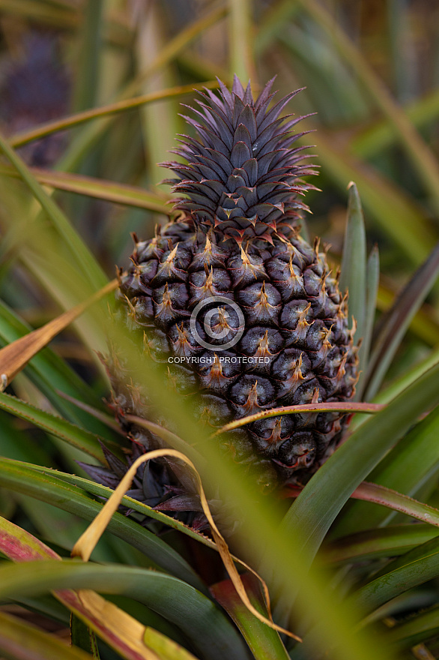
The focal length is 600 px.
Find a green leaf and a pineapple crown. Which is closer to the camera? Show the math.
Green leaf: pixel (103, 115), depth ≈ 45.8 cm
Pineapple crown: pixel (240, 164), depth ≈ 36.0 cm
Comparison: 36.0 < 45.8
Answer: pineapple crown
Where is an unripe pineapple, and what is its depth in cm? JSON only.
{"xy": [244, 291], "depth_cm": 34.4}
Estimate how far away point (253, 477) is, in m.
0.365
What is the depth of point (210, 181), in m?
0.350
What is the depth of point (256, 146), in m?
0.366
